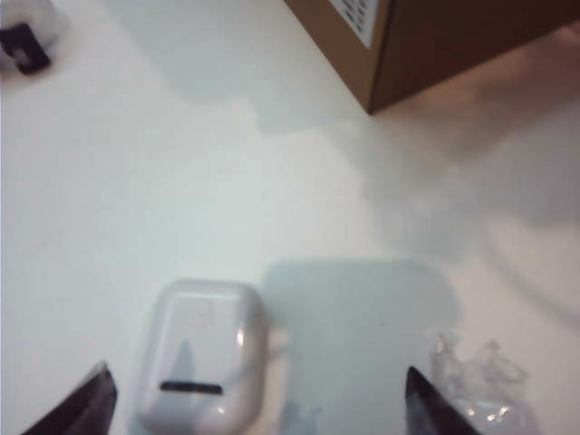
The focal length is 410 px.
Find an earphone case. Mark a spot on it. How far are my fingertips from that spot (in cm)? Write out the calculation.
Where the fingertips would meet: pixel (257, 383), depth ≈ 9.5 cm
Earphone case: pixel (201, 354), depth ≈ 15.2 cm
Forward = object depth - fingertip depth = 15.2 - 9.5 = 5.7 cm
Right of the fingertips ≈ -2.6 cm
Down from the fingertips ≈ 1.2 cm
Total distance = √(forward² + right² + down²) = √(5.7² + (-2.6)² + 1.2²) = 6.4 cm
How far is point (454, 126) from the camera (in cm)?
22.0
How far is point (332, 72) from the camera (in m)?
0.237
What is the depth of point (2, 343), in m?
0.177
